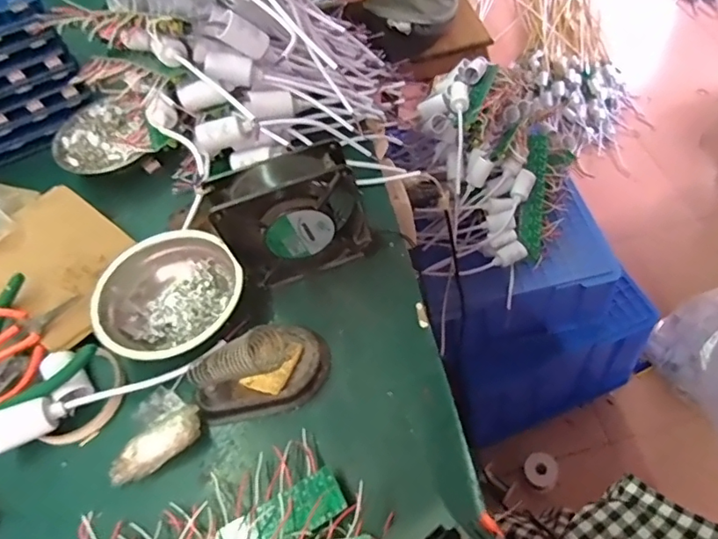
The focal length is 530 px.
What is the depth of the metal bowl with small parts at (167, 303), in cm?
48.0
